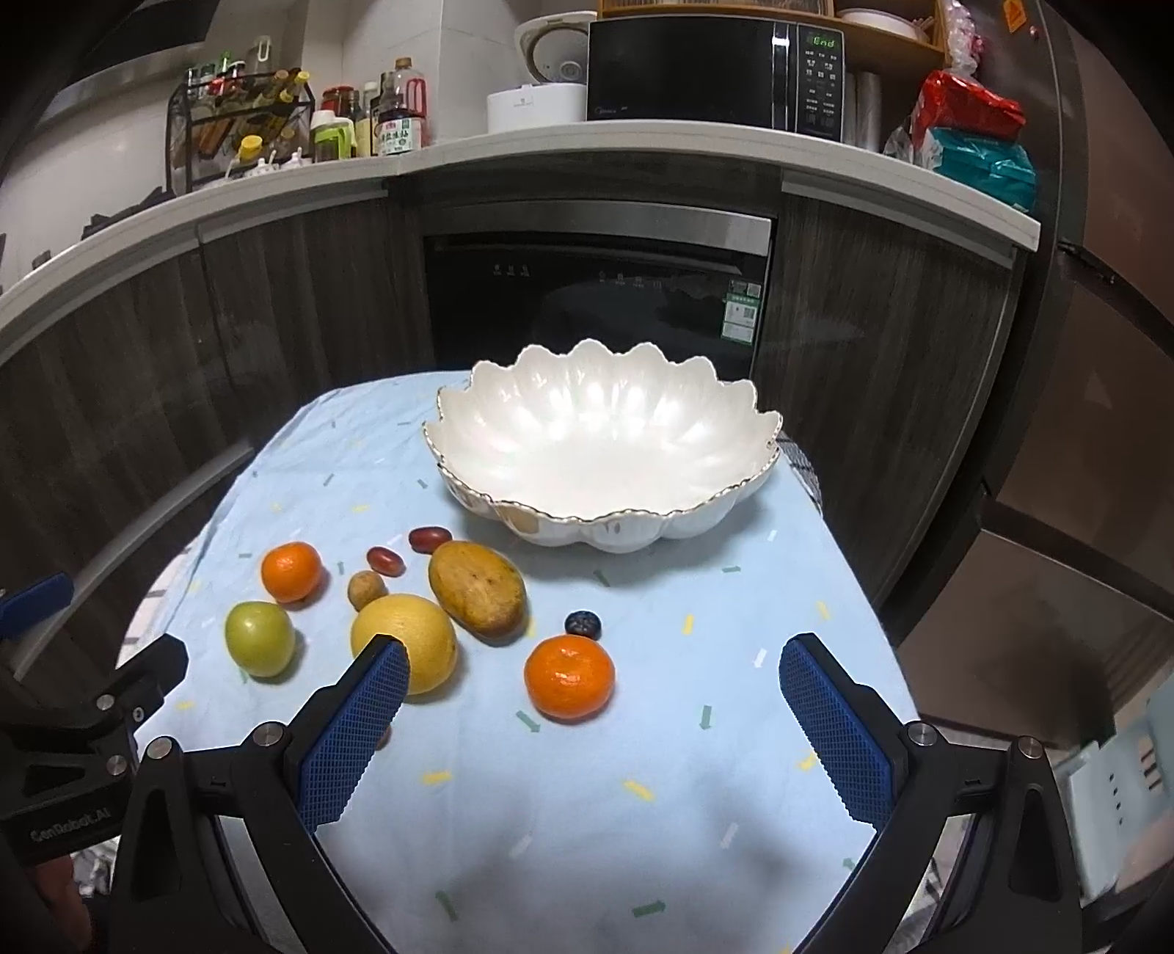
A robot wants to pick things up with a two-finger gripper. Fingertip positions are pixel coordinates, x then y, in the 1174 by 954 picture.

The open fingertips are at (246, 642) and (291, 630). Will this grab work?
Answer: No

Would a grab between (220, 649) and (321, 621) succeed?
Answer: Yes

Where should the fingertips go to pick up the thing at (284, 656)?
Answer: [[231, 662], [306, 631]]

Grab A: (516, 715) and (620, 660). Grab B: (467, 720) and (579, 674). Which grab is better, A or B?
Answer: A

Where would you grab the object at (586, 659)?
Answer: [[506, 688], [632, 683]]

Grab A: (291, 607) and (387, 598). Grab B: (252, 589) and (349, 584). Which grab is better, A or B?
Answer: B

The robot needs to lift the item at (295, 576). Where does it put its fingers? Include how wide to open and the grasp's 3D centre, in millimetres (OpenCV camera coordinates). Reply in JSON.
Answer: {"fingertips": [[258, 589], [344, 577]], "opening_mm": 75, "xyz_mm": [-208, 56, 268]}

